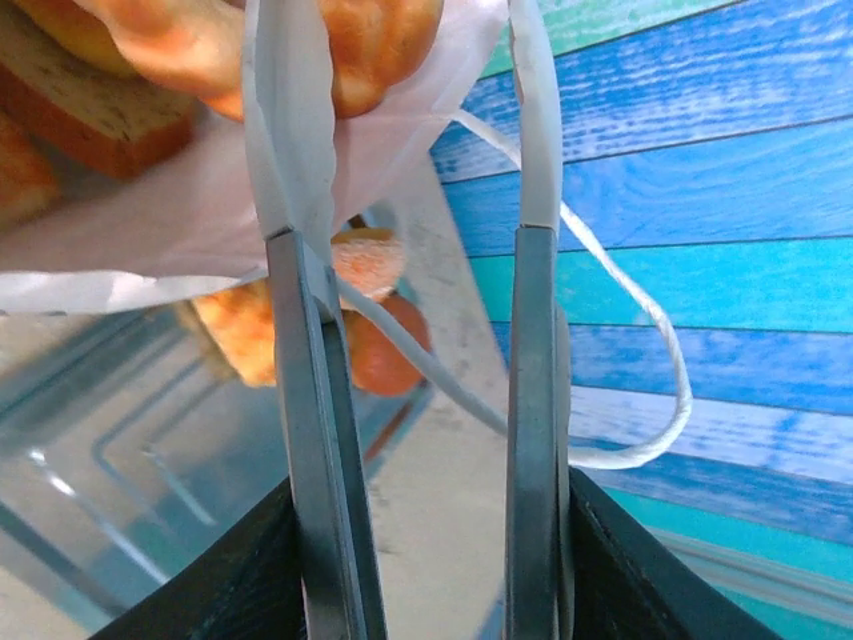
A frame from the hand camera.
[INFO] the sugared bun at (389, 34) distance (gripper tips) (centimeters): 12.2
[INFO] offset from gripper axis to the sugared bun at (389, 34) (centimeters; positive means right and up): (-1.3, 7.6)
